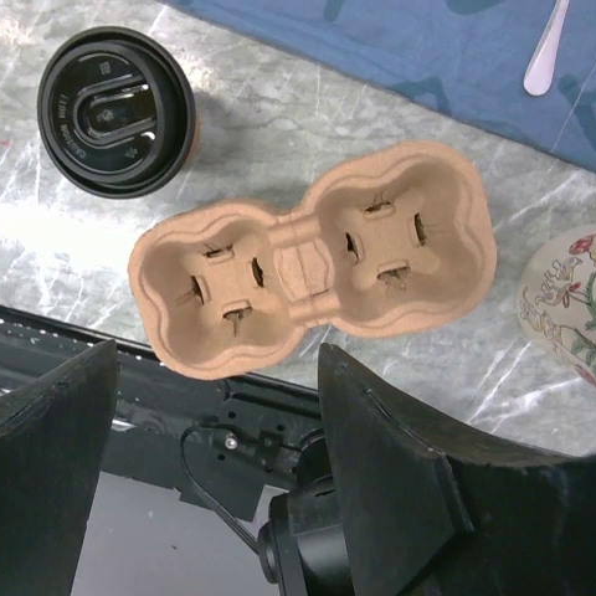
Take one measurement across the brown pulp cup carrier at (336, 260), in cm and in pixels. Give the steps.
True size ≈ 21.1 cm
Edge pixels: (144, 323), (488, 212)
Apparent size = √((488 - 144)² + (323 - 212)²) = 361 px
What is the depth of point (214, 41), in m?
0.336
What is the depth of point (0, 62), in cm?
35.7
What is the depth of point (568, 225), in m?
0.339
